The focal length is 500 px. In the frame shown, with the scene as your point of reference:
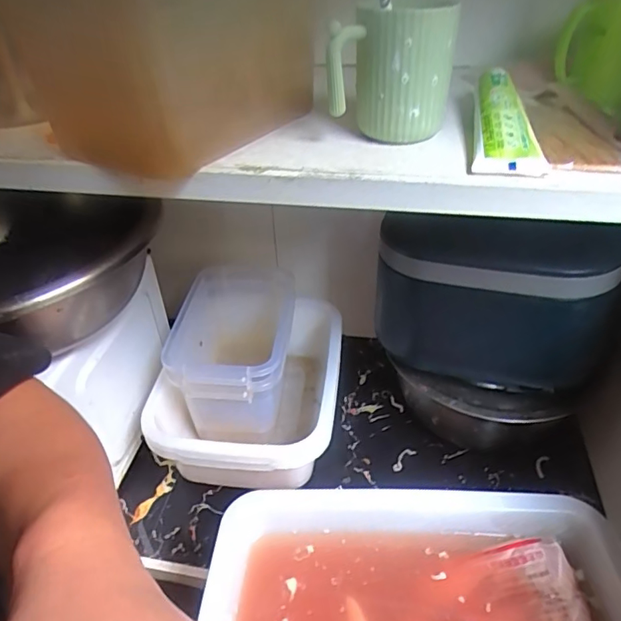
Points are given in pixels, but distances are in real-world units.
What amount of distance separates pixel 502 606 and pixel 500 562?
0.04m

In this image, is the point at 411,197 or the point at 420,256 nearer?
the point at 411,197

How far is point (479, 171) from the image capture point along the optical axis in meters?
0.35

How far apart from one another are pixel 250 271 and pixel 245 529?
14.14 inches

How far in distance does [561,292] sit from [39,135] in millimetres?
484

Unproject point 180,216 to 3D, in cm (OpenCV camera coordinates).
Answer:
(-16.8, -12.2, 64.8)

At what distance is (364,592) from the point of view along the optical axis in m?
0.47

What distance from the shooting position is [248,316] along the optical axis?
0.79m

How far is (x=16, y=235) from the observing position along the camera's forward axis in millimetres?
561

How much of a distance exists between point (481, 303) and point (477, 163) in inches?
7.65

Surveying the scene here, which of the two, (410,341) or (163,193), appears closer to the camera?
(163,193)

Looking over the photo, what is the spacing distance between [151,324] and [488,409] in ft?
1.46

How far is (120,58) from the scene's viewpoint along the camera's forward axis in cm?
30.2

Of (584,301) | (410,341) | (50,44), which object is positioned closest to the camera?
(50,44)

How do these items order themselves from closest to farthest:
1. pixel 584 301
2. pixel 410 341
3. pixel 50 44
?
pixel 50 44 → pixel 584 301 → pixel 410 341

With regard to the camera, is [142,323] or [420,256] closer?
[420,256]

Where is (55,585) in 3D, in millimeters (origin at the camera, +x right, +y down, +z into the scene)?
(-84, 91, 165)

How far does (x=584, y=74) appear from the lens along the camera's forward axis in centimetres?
40.8

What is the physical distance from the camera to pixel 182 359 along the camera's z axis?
1.966 feet

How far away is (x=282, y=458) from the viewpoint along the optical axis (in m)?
0.58

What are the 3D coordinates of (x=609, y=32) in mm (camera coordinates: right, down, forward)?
(227, -211, 380)

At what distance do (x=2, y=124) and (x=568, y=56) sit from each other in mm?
463

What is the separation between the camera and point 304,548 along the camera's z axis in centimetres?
50.6
